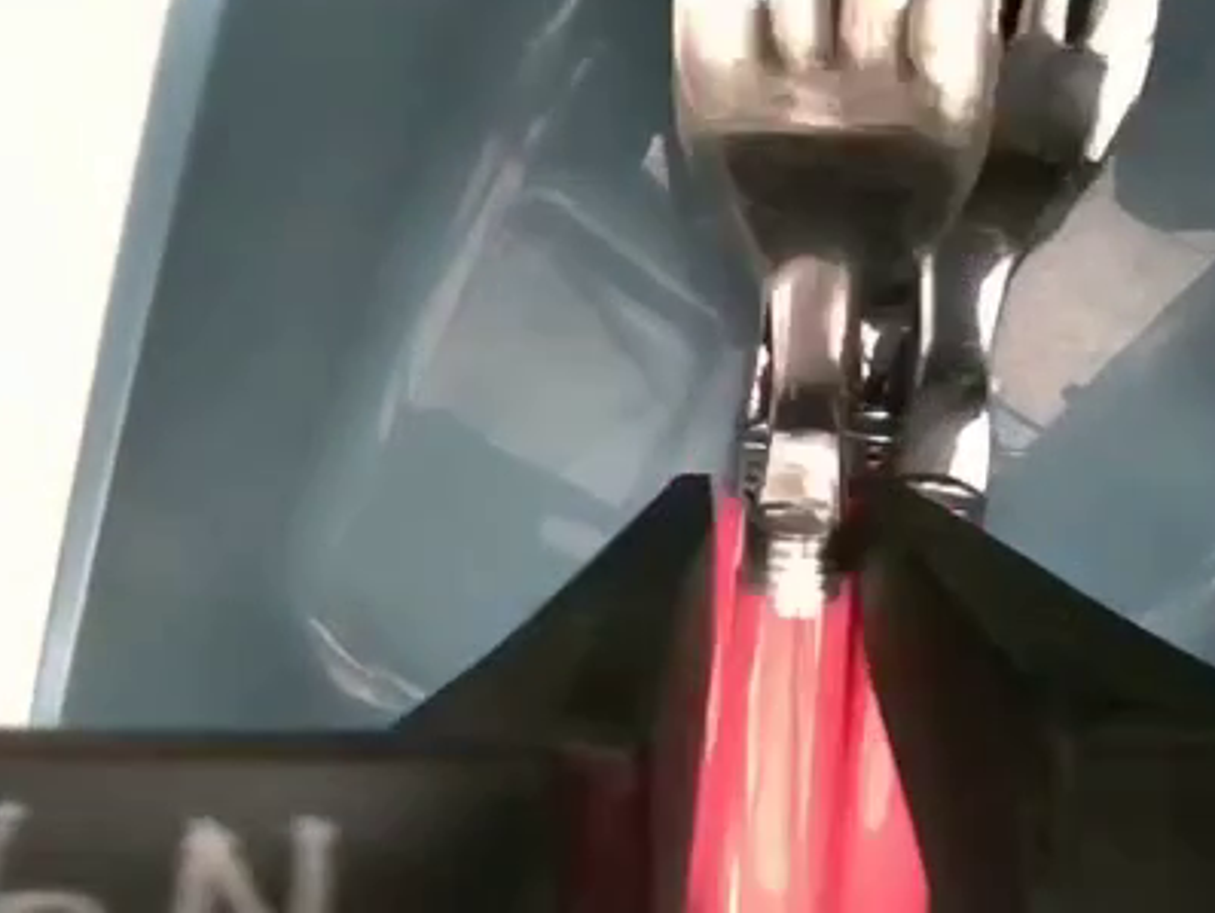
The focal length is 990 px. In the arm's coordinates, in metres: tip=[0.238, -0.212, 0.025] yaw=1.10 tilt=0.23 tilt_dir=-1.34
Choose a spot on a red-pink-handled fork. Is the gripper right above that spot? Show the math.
Red-pink-handled fork: pixel (816, 273)
Going straight down, the gripper lands at: (809, 525)
Gap right in the image ≈ -0.001 m
Gap up in the image ≈ 0.030 m
Image right, in the arm's axes = (cos(yaw), sin(yaw)) = (cos(1.10), sin(1.10)) = (0.454, 0.891)
Image up, in the arm's axes = (-sin(yaw), cos(yaw)) = (-0.891, 0.454)
Move = gap right × image right + gap up × image up = -0.001 × (0.454, 0.891) + 0.030 × (-0.891, 0.454) = (-0.027, 0.013) m
New position = tip + move = (0.238, -0.212) + (-0.027, 0.013) = (0.211, -0.199) m
Distance to move = √((-0.027)² + 0.013²) = 0.030 m
Lined up (within 0.02 m)? 0.030 ≥ 0.02, so no
